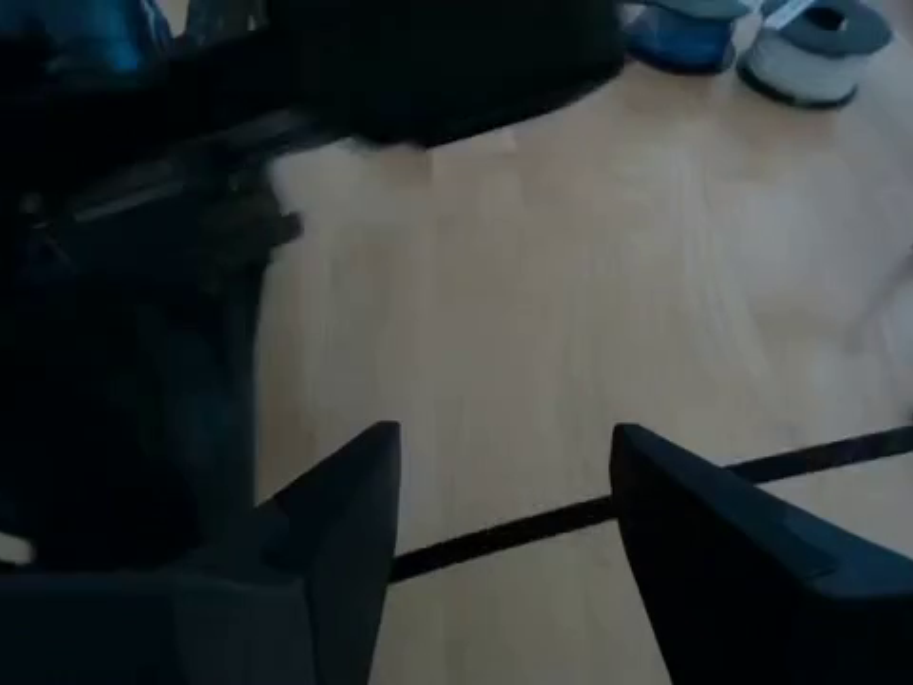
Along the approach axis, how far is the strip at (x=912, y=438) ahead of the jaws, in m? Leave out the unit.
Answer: 0.101
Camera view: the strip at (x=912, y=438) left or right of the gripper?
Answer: right
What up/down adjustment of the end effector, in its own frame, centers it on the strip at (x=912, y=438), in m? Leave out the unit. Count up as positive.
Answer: -0.054
